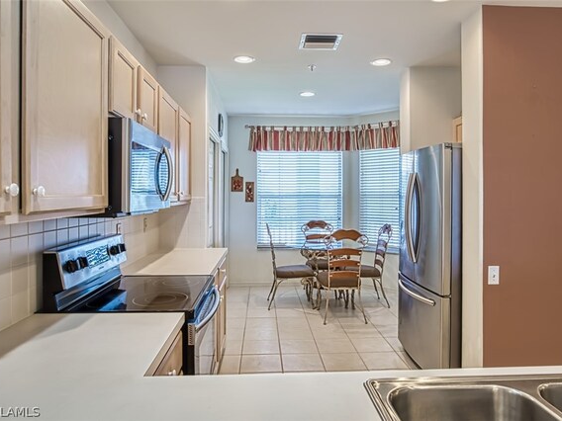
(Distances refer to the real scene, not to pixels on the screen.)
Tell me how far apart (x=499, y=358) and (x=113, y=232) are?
256cm

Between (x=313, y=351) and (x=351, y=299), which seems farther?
(x=351, y=299)

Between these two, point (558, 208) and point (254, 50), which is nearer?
point (558, 208)

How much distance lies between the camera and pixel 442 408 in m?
1.11

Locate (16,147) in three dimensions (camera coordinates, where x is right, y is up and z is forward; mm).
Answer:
(-721, 171, 1113)

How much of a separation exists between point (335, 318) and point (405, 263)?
1.52 meters

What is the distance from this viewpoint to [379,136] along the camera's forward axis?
5.81m

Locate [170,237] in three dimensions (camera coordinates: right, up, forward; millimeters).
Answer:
(-1009, -249, 3720)

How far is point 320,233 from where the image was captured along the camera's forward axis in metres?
6.12

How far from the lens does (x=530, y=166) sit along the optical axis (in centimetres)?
246

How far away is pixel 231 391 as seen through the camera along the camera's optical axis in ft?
3.43

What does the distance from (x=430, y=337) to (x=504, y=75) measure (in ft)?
5.84

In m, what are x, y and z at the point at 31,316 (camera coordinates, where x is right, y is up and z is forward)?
(-1.02, -0.44, 1.67)

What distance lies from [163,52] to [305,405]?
314 cm

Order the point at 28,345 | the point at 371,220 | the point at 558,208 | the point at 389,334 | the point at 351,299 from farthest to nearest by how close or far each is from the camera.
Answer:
the point at 371,220, the point at 351,299, the point at 389,334, the point at 558,208, the point at 28,345

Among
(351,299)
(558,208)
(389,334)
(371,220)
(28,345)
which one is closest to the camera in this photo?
(28,345)

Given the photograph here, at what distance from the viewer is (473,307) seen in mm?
2550

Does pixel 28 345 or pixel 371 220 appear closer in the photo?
pixel 28 345

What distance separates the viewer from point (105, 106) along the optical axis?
5.65ft

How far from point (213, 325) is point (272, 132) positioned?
4135 millimetres

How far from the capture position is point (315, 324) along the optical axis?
4.28 m

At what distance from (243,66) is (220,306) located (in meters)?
2.16

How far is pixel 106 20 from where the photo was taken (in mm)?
2474
